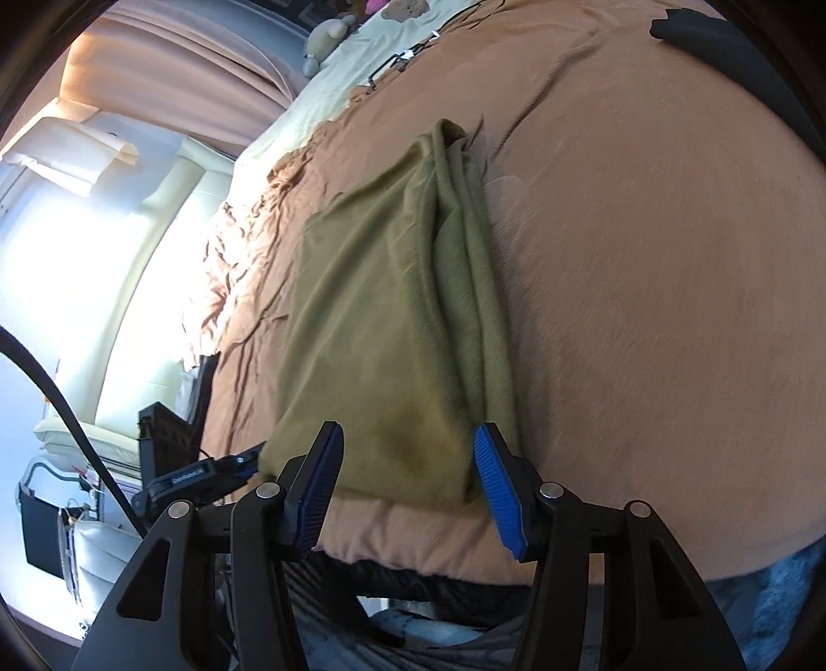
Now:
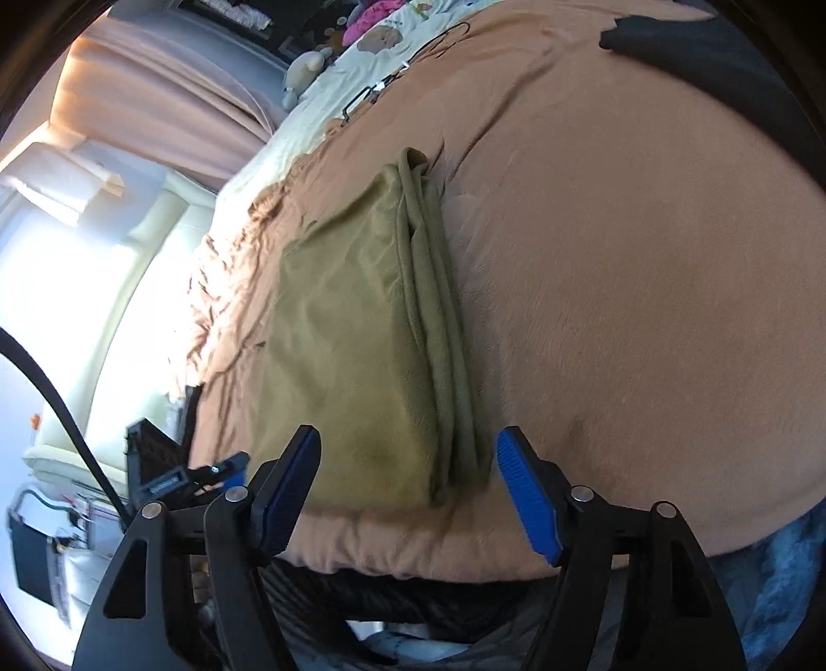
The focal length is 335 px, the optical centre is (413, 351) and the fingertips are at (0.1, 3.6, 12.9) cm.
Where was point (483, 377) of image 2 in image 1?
[531, 382]
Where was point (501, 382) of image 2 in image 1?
[550, 390]
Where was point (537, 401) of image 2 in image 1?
[587, 413]
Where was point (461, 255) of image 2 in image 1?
[508, 244]
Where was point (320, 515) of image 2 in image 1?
[342, 503]
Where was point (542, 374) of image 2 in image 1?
[593, 387]
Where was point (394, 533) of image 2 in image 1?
[426, 534]
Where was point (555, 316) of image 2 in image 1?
[610, 326]
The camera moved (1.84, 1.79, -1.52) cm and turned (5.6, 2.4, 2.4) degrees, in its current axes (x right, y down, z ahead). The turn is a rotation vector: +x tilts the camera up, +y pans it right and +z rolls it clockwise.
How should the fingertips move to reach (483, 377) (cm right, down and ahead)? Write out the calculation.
Same point in image 1: (531, 382)
Lens distortion: too large to triangulate
Depth by eye: about 20.2 cm
Right of the camera = (x - centre x) * depth / focal length = (483 - 413) * 20.2 / 335 = 4.2 cm
Down from the camera = (y - centre y) * depth / focal length = (377 - 351) * 20.2 / 335 = 1.6 cm
Offset = (right, down, depth) - fingertips = (4.2, 1.6, 20.2) - (0.1, 3.6, 12.9) = (4.1, -2.0, 7.3) cm
Is that point where the fingertips would close? no
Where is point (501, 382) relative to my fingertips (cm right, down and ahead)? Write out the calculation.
Same point in image 1: (550, 390)
Lens distortion: too large to triangulate
Depth by eye: about 19.2 cm
Right of the camera: about 5.2 cm
Down from the camera: about 1.8 cm
Offset = (right, down, depth) - fingertips = (5.2, 1.8, 19.2) - (0.1, 3.6, 12.9) = (5.1, -1.8, 6.3) cm
Is that point where the fingertips would close? no
